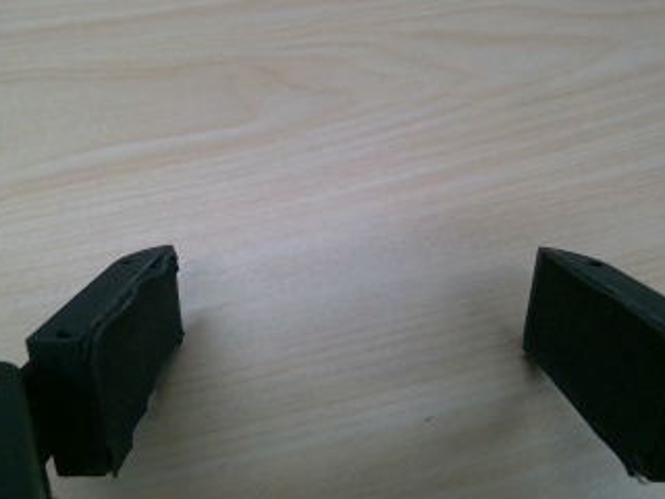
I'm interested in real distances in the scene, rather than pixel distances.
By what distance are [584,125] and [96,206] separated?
0.495 ft

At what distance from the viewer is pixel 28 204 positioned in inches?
5.03

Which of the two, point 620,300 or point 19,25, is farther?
point 19,25

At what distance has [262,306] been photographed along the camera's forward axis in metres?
0.116

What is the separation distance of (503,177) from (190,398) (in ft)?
0.340

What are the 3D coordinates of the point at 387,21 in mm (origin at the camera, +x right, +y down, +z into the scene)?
(20, -83, 165)

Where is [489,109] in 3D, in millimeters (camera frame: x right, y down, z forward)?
(50, -45, 145)

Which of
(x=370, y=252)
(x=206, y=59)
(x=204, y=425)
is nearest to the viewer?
(x=204, y=425)

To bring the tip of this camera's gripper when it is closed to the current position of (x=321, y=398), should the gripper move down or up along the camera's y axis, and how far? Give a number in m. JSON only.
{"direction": "down", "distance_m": 0.027}

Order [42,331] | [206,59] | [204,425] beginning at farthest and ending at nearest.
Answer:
[206,59] > [204,425] > [42,331]

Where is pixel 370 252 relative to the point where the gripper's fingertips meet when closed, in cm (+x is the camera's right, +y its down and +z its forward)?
(0.5, -0.7, 1.0)

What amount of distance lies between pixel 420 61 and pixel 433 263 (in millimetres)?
75

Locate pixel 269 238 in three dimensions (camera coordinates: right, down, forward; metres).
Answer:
(-0.018, -0.003, 0.125)

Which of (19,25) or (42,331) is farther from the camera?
(19,25)

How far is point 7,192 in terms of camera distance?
0.129 metres

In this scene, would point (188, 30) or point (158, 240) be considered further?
point (188, 30)

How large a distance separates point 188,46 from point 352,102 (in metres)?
0.061

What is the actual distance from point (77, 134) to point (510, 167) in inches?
5.24

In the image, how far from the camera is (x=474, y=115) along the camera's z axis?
0.472 ft

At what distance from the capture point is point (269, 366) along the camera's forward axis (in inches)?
4.29

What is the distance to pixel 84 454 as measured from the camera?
6.5 centimetres

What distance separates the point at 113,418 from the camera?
6.7 cm

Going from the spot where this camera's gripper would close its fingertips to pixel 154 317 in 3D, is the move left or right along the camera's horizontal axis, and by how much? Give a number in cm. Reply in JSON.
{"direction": "left", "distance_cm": 3.8}

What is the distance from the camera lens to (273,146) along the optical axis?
0.137 metres

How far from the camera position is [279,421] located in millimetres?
103

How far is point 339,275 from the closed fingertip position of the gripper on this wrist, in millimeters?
8

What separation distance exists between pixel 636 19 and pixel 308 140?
0.137 m
